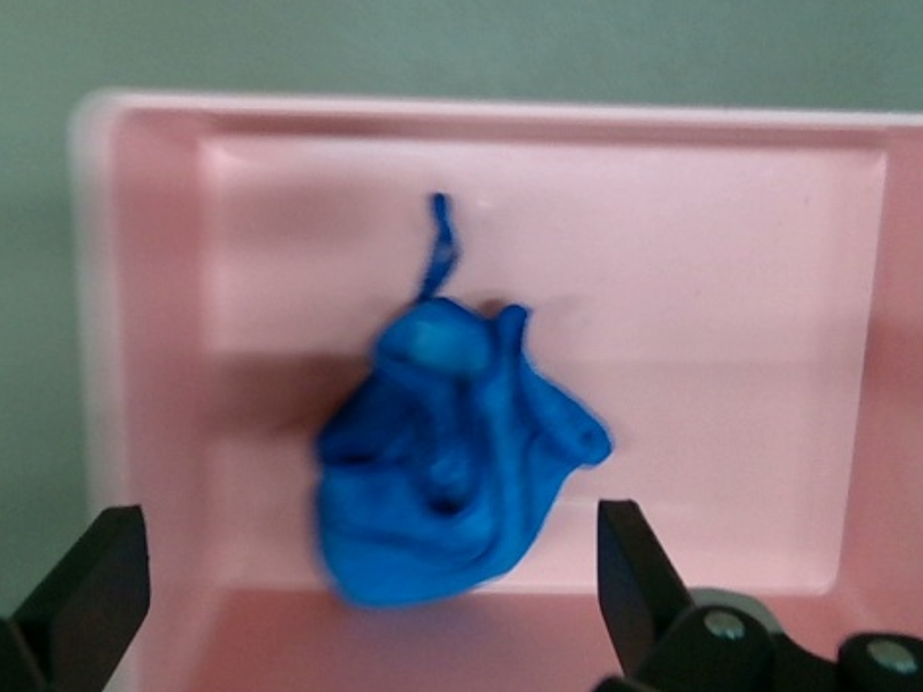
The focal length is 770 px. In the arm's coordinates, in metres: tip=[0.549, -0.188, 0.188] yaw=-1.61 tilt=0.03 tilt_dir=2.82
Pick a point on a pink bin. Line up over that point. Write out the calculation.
Pink bin: at (793, 304)
Going straight down, the gripper lands at: (396, 326)
Error right in the picture ~ 0.177 m
Error up in the picture ~ 0.001 m
Picture right, in the arm's axes = (cos(yaw), sin(yaw)) = (cos(-1.61), sin(-1.61)) = (-0.039, -0.999)
Picture up, in the arm's axes = (-sin(yaw), cos(yaw)) = (0.999, -0.039)
Move = error right * picture right + error up * picture up = 0.177 * (-0.039, -0.999) + 0.001 * (0.999, -0.039) = (-0.006, -0.177) m
New position = tip + move = (0.549, -0.188) + (-0.006, -0.177) = (0.543, -0.365) m
Length of the move = sqrt((-0.006)**2 + (-0.177)**2) = 0.177 m
Lined up already (within 0.02 m)? 0.177 >= 0.02, so no
